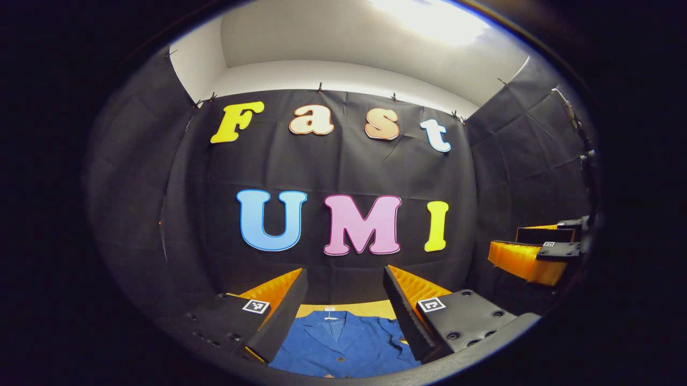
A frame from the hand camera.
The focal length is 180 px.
- The wooden table @ 355,308 from point 245,206, distance?
- 76.5 centimeters
- Using depth, how far is point 441,208 from point 267,292?
- 92.0 centimeters
- Compute the depth of the wooden table @ 355,308 in camera coordinates.
- 65.1 centimeters
- Estimate how far from the lens point 267,292 is.
- 8.8 centimeters
- what depth is point 245,206 at
- 72.5 centimeters
- how far between point 249,205 and point 396,106
- 104.5 centimeters
- camera to point 441,208 distance pls
- 80.8 centimeters
